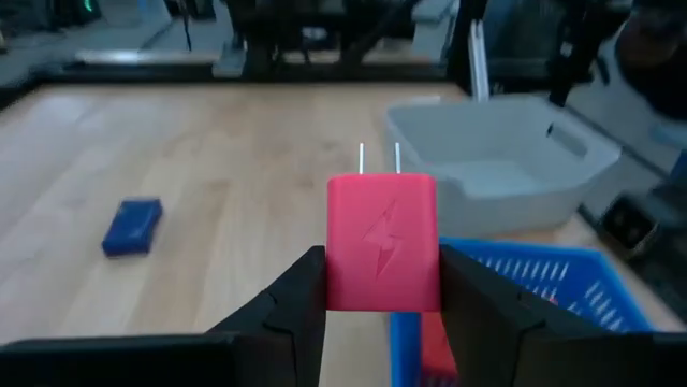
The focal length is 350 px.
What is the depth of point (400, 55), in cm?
74.0
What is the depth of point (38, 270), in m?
0.288
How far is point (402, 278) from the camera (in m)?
0.093
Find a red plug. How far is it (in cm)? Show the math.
Position in the image: (382, 235)
Endpoints: (380, 175), (383, 310)
Apparent span = sqrt((383 - 380)^2 + (310 - 175)^2) = 135 px
Actual span: about 3.7 cm
Depth = focal length * actual span / apparent span = 350 * 3.7 / 135 = 9.6 cm
